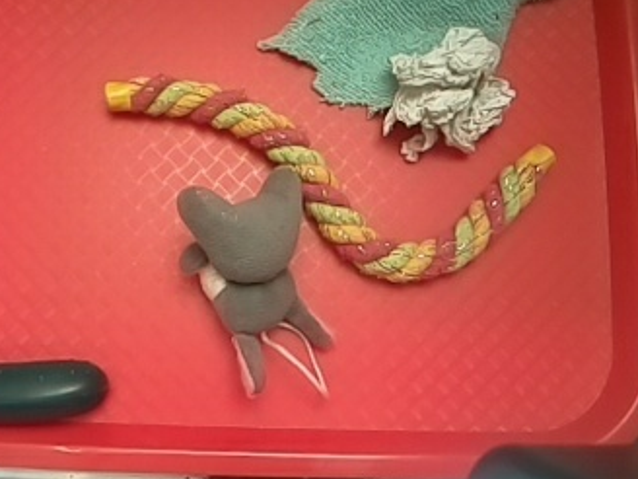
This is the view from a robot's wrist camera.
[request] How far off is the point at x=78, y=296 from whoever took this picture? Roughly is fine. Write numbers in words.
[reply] two hundred seventy-one millimetres
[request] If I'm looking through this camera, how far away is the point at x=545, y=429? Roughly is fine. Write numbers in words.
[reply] two hundred ninety-eight millimetres
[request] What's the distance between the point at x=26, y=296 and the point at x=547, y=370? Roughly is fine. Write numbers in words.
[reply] two hundred thirty-five millimetres
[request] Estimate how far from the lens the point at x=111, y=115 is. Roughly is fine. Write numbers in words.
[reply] two hundred eighty-six millimetres
